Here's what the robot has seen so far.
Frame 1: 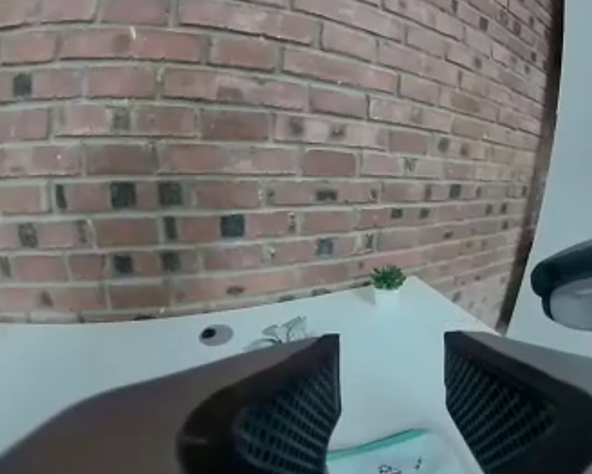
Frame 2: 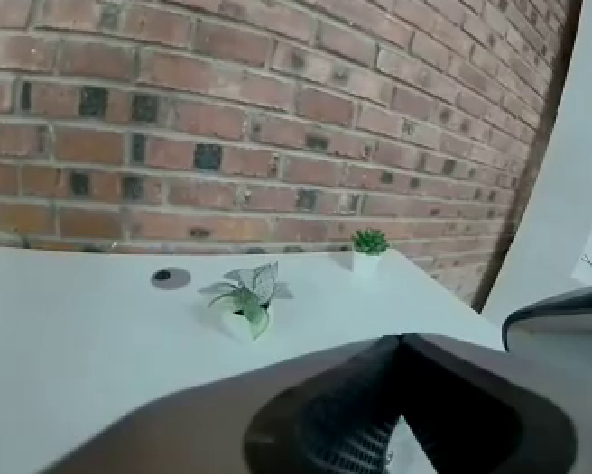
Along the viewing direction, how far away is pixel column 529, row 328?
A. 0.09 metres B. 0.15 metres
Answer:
A
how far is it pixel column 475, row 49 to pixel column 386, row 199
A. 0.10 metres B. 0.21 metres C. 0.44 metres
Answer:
C
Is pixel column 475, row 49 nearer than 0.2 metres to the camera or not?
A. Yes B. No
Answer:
B
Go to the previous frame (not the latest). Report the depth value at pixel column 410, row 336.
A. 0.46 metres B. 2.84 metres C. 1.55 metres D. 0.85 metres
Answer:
A
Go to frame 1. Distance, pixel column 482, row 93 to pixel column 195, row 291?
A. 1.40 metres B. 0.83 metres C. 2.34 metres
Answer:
B
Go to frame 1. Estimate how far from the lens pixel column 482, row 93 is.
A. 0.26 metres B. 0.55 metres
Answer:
B
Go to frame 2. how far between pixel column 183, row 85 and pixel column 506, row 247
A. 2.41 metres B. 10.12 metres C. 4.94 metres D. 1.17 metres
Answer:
D
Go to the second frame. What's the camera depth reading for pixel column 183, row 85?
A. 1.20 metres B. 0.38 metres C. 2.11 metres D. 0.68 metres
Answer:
B
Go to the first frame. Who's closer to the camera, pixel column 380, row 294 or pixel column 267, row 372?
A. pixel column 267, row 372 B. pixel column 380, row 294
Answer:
A
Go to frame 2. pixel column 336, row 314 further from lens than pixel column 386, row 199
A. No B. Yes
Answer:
A
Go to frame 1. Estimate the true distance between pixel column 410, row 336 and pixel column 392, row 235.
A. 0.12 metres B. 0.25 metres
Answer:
B
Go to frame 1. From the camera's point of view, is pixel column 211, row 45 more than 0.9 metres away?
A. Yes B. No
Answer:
B
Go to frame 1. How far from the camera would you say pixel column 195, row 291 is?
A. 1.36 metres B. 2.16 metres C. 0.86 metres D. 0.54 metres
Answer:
D
